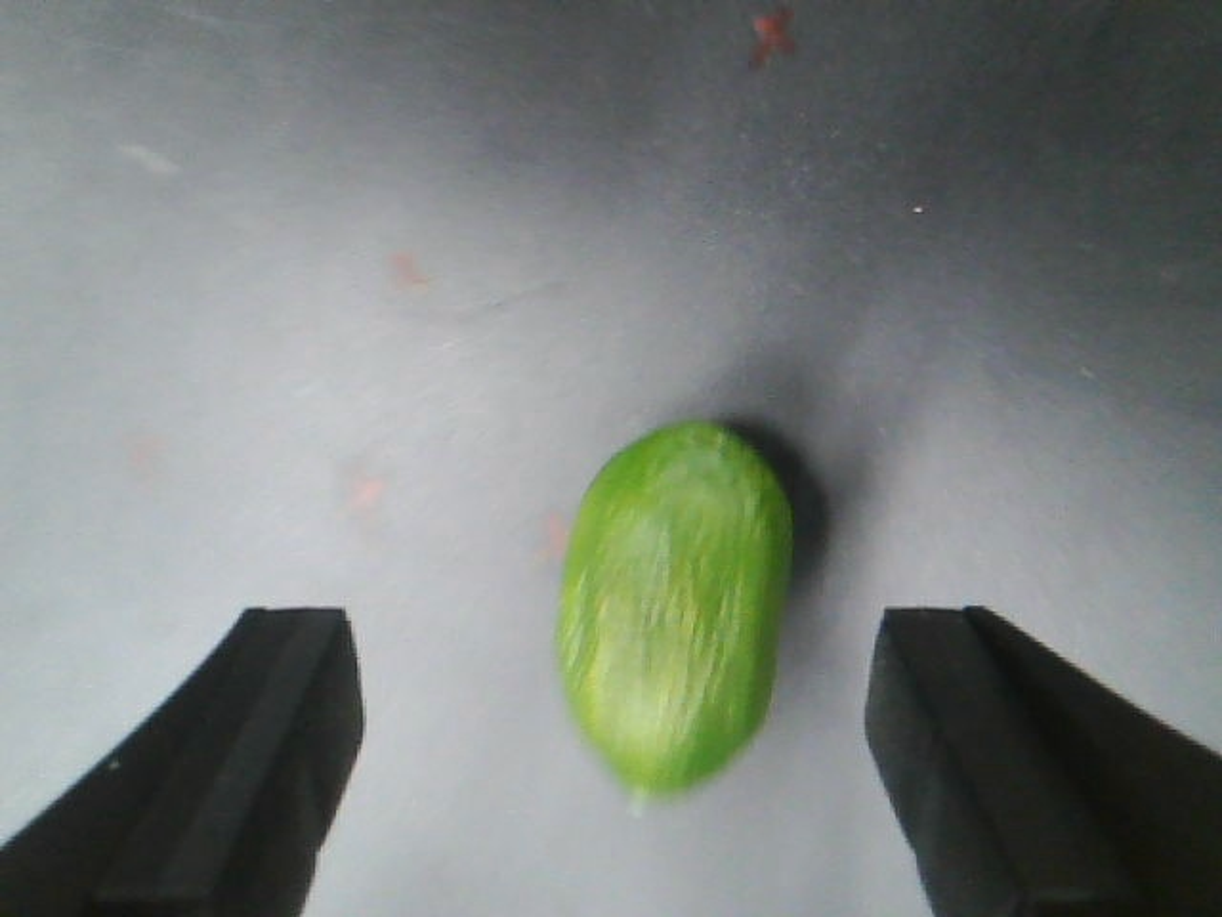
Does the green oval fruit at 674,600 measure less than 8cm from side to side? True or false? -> true
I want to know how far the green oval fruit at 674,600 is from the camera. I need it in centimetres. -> Roughly 19.7cm.
